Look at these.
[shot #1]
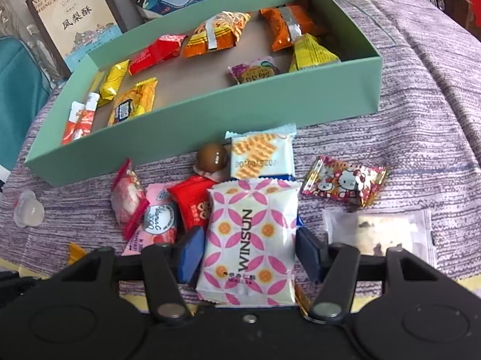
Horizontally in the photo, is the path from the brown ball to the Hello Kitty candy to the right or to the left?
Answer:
right
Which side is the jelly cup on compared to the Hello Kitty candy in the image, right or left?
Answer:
left
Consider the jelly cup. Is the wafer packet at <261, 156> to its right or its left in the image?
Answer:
right
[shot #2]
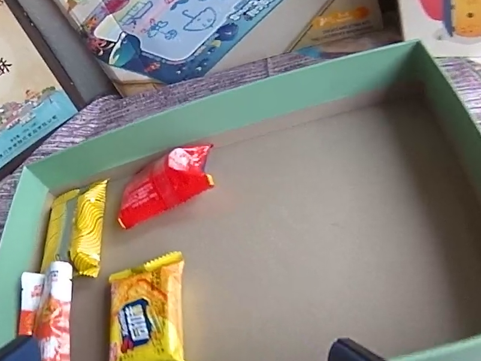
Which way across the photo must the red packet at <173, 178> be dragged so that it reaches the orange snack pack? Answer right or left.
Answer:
left
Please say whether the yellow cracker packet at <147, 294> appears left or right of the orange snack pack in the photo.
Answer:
right
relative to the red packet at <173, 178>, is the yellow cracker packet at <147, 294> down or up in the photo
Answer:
down
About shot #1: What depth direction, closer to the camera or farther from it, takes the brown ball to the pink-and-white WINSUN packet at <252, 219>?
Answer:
closer
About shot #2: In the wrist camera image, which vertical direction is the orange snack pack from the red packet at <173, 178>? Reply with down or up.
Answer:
down
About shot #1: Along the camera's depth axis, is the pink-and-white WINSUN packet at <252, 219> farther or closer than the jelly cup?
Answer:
closer
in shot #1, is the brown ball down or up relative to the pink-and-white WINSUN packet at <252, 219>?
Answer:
up
